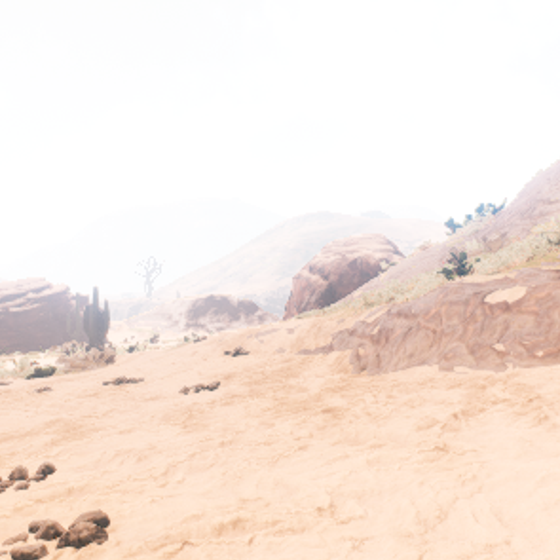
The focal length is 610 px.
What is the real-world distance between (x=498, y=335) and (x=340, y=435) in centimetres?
320

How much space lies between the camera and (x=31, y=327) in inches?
1499

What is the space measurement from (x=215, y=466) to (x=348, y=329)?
5.92 metres

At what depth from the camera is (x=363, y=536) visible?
2.99 metres

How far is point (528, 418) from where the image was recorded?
482cm

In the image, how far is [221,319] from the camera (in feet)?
162

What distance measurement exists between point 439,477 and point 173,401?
4522mm

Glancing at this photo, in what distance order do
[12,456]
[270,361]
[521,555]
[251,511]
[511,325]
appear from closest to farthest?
[521,555], [251,511], [12,456], [511,325], [270,361]

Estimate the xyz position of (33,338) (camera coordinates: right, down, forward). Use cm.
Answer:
(-1545, 357, 3790)

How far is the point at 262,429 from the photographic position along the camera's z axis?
5.68 meters

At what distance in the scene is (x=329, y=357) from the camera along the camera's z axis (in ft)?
32.2

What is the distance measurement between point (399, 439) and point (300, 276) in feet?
73.0

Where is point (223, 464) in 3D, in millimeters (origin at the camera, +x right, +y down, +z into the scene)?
(-426, 1327, 4577)

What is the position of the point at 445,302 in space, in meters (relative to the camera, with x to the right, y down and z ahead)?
(2.27, 0.29, 8.57)

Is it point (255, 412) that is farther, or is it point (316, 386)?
point (316, 386)

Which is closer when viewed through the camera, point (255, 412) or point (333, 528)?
point (333, 528)

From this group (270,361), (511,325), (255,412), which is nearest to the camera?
(255,412)

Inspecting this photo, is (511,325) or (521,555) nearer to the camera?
(521,555)

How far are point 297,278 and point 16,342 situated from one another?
19609 millimetres

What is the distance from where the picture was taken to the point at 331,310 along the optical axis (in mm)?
12961

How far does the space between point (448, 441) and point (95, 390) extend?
6.47 meters

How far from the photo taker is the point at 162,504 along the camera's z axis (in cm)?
372
